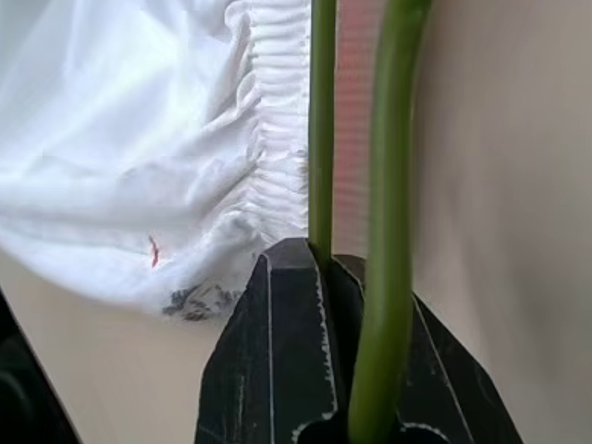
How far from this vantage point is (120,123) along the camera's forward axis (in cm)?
19.0

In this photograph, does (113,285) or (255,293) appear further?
(113,285)

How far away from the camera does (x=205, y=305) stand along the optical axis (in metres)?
0.167

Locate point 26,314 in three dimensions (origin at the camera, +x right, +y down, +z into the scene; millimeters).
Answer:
(-110, 38, 244)

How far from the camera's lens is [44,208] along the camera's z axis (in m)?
0.216

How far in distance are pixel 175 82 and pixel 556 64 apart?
100 millimetres

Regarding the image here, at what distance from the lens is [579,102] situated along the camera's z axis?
11.3 cm

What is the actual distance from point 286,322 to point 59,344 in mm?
188

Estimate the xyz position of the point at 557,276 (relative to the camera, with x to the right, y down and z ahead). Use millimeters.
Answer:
(50, 10, 117)

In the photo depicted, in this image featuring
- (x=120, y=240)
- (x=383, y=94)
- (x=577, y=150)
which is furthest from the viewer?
(x=120, y=240)

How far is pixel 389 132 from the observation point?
0.183 ft

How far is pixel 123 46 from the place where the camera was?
0.191m

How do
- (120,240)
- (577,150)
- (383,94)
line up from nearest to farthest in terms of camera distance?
(383,94) < (577,150) < (120,240)

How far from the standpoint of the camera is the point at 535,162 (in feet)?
0.391

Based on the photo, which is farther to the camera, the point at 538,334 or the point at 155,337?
the point at 155,337

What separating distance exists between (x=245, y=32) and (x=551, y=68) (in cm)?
6.6

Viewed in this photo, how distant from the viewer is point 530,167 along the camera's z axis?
0.394 feet

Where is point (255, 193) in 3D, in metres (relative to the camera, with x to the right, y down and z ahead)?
(-0.009, -0.007, 0.141)

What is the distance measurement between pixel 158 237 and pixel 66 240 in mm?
49

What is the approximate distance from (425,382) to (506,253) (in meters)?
0.068

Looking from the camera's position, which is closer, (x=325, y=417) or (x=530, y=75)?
(x=325, y=417)

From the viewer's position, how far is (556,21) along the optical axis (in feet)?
0.377
